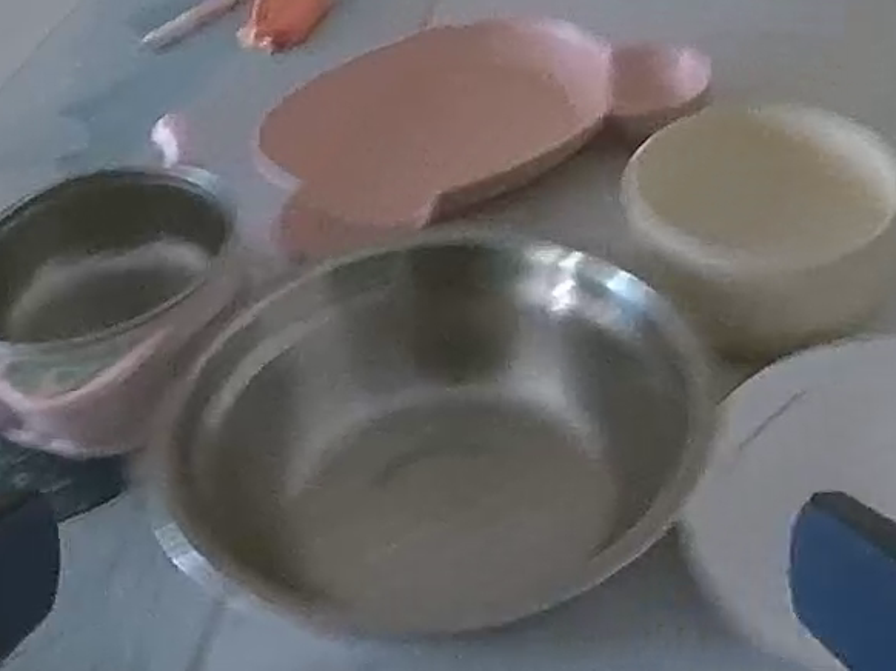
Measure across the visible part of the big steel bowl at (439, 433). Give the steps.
Physical span ~ 18.9 cm
Opposite edges: (160, 520), (709, 358)
Span in pixels = sqrt((709 - 160)**2 + (520 - 358)**2) = 572 px
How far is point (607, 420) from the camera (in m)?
0.42
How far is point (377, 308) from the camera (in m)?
0.46
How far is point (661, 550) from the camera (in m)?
0.38
